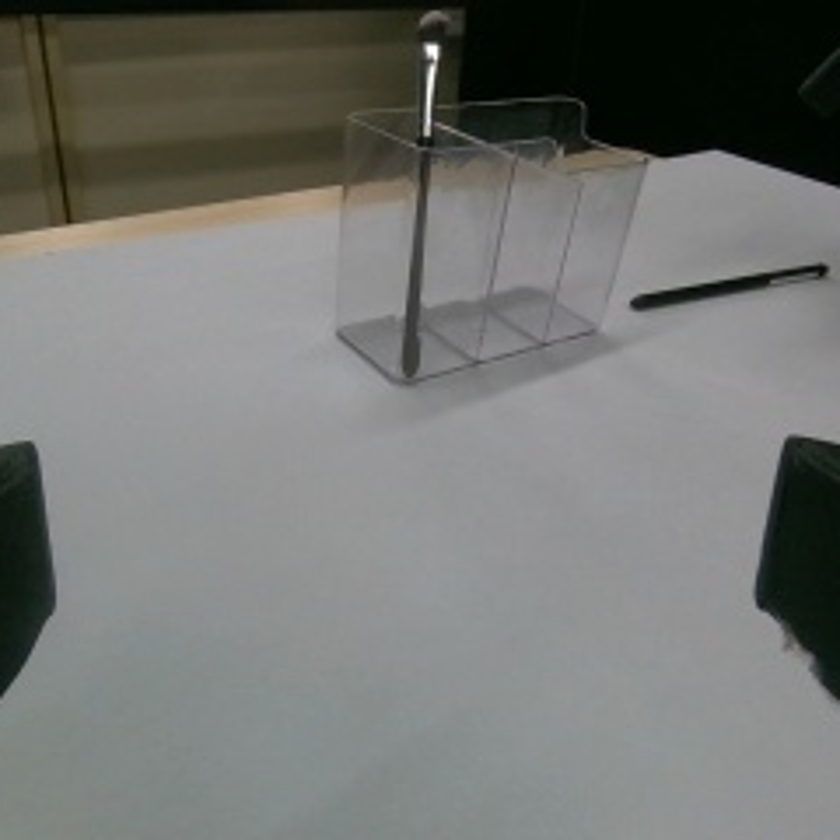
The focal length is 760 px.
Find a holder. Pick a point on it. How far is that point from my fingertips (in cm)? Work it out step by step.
Where the fingertips would meet: pixel (395, 470), depth ~ 11.4 cm
Holder: pixel (533, 187), depth ~ 30.4 cm
Ahead = object depth - fingertip depth = 30.4 - 11.4 = 19.0 cm
Right of the fingertips ~ 7.2 cm
Down from the fingertips ~ -10.1 cm
Distance = sqrt(ahead**2 + right**2 + down**2) = sqrt(19.0**2 + 7.2**2 + (-10.1)**2) = 22.7 cm
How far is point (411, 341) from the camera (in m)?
0.32
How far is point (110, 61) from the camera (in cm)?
139.4
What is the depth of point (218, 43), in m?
1.49
